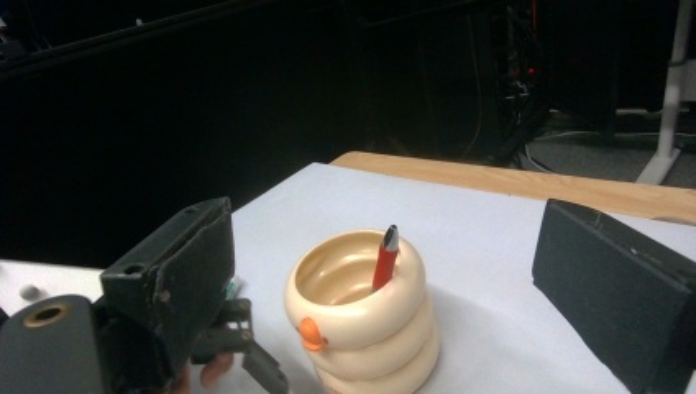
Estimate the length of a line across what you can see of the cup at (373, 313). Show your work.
Real size ~ 9.5 cm
Opposite edges: (297, 330), (430, 301)
Size in the image = sqrt((430 - 297)**2 + (330 - 301)**2) = 136 px
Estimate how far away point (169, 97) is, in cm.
102.2
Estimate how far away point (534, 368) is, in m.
0.25
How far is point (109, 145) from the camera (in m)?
0.94
